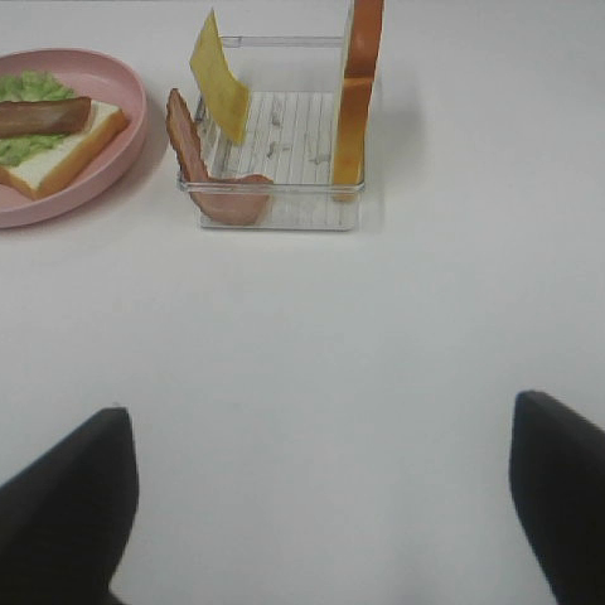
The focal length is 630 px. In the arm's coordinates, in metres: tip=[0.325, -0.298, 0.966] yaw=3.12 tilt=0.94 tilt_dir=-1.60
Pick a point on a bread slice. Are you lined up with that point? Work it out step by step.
Bread slice: at (46, 173)
Spot straight below the gripper: (299, 598)
Offset right in the picture ≈ -0.192 m
Offset up in the picture ≈ 0.290 m
Picture right, in the arm's axes = (cos(yaw), sin(yaw)) = (cos(3.12), sin(3.12)) = (-1.000, 0.022)
Picture up, in the arm's axes = (-sin(yaw), cos(yaw)) = (-0.022, -1.000)
Move = offset right × picture right + offset up × picture up = -0.192 × (-1.000, 0.022) + 0.290 × (-0.022, -1.000) = (0.186, -0.294) m
New position = tip + move = (0.325, -0.298) + (0.186, -0.294) = (0.511, -0.592) m
Length of the move = √(0.186² + (-0.294)²) = 0.348 m
Lined up (within 0.02 m)? 0.348 ≥ 0.02, so no
